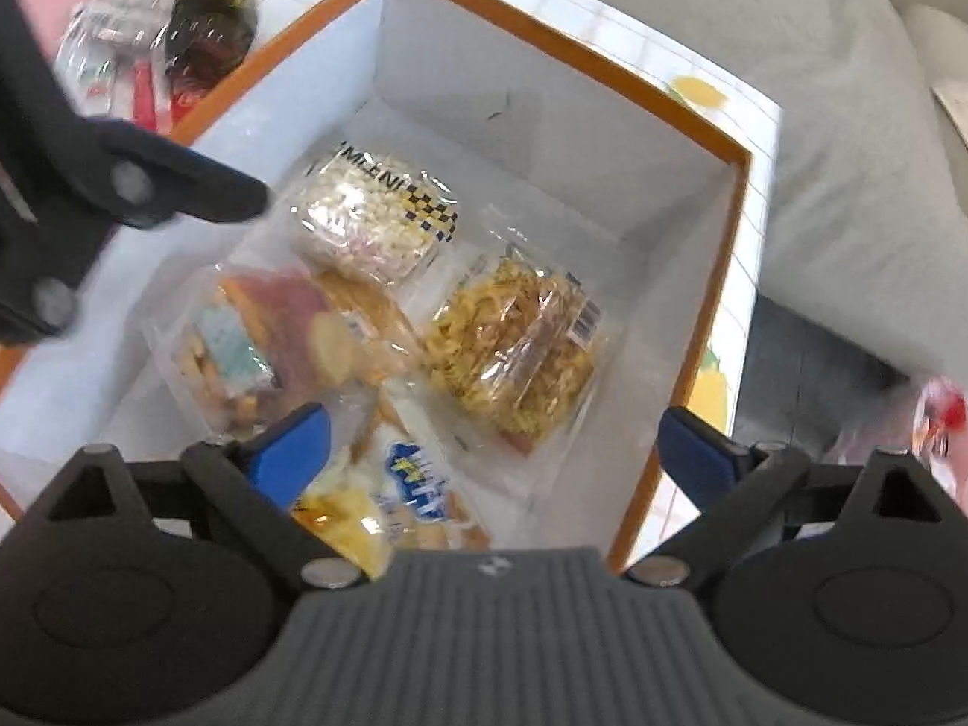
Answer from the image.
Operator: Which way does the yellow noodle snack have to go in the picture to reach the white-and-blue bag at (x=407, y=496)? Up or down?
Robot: Down
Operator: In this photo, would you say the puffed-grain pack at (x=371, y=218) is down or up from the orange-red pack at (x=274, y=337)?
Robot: Up
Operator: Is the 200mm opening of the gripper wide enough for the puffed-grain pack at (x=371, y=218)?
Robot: Yes
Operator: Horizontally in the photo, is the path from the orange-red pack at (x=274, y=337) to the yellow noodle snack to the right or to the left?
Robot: Right
